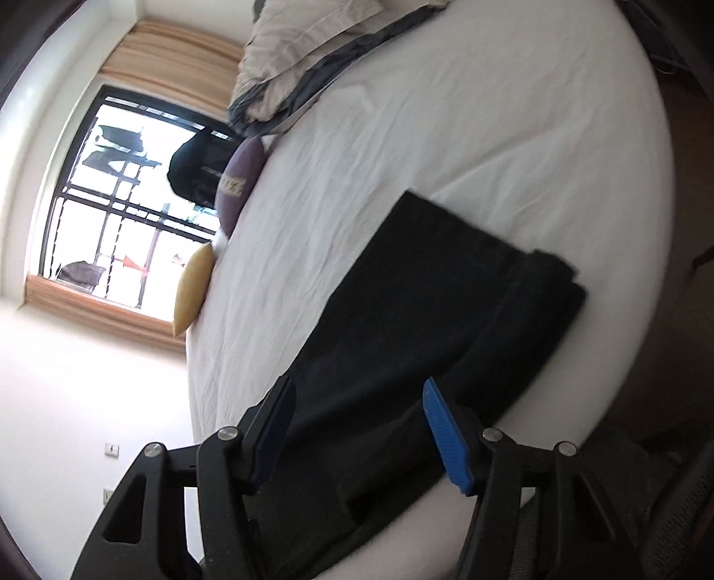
Comparing pixel (159,326) with pixel (164,244), the nearer to the camera is pixel (159,326).
From the lens, pixel (565,410) is about 3.7 in away.
Pixel (207,331) lies at roughly 29.6 in from the camera.
Between pixel (148,435) and pixel (175,225), the greater distance from the camera belongs to pixel (175,225).
